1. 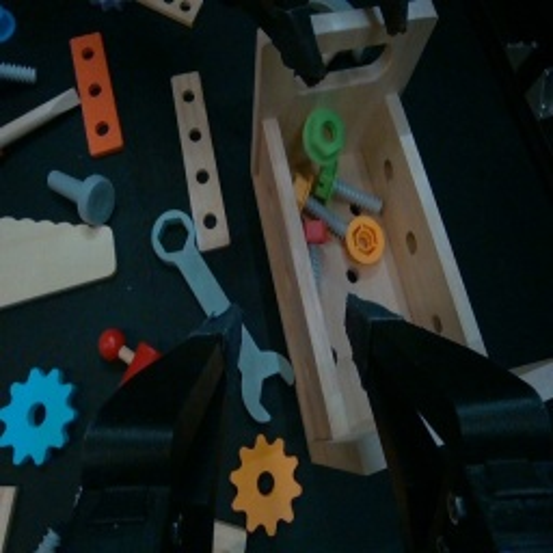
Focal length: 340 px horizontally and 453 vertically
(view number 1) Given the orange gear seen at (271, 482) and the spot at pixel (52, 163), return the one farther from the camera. The spot at pixel (52, 163).
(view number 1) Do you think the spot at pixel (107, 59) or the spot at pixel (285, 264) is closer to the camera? The spot at pixel (285, 264).
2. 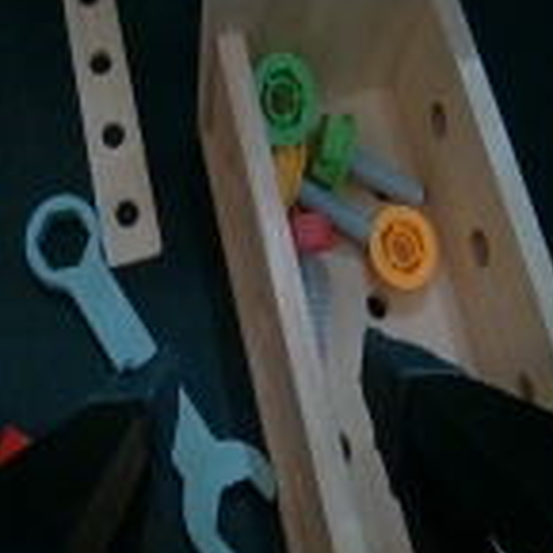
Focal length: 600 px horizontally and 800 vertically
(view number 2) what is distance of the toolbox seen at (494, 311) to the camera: 282 mm.
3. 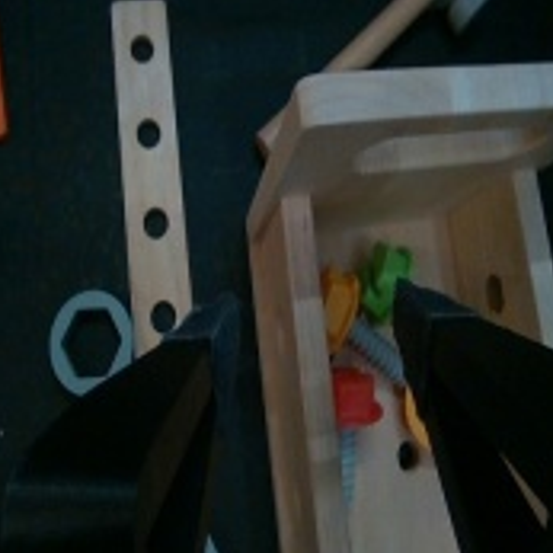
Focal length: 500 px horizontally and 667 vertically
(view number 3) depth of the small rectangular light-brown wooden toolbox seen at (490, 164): 203 mm.
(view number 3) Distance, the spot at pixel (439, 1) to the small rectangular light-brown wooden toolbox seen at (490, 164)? 122 mm.
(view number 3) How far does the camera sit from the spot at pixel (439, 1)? 288 mm.
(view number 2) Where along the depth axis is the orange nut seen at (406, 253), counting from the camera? 308 mm.
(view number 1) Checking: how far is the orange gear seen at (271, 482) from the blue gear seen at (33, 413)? 184 mm.
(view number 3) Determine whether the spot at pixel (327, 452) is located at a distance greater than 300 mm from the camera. No.
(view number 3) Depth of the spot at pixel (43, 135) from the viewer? 253 mm.
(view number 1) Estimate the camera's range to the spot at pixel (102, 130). 324 mm.
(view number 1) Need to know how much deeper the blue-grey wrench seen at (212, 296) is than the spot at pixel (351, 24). 67 mm.
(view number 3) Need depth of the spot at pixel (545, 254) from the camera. 215 mm.
